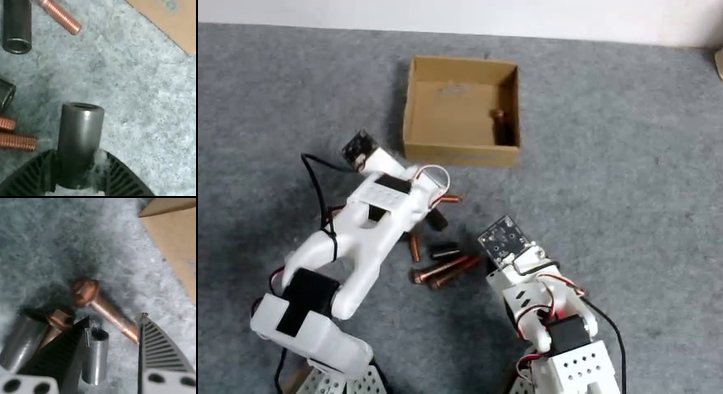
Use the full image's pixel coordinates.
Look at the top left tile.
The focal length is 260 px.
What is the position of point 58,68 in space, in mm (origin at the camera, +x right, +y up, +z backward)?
(-26, 19, -171)

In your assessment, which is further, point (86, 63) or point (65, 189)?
point (86, 63)

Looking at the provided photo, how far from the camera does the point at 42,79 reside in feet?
0.54

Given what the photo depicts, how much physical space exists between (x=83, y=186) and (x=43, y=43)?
0.10 metres

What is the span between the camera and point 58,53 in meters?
0.17

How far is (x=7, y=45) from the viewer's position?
16.1 cm

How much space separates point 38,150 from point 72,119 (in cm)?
4.8

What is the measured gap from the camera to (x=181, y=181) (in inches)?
6.55

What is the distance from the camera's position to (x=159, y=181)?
0.533 feet

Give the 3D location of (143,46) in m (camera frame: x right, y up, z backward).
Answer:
(0.033, 0.038, -0.197)

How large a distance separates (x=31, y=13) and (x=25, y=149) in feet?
0.29

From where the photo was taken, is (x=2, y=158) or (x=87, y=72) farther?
(x=87, y=72)

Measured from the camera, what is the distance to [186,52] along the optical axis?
0.21 meters

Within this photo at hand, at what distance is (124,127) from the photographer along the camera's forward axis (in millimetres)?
168

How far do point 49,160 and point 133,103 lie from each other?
0.08 metres

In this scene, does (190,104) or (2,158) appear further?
(190,104)

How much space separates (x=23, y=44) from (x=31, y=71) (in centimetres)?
1.8

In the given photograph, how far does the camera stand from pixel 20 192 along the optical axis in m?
0.09

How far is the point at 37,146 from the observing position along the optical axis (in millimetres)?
149

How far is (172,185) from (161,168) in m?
0.01

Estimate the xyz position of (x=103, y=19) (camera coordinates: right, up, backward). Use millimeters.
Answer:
(4, 58, -196)
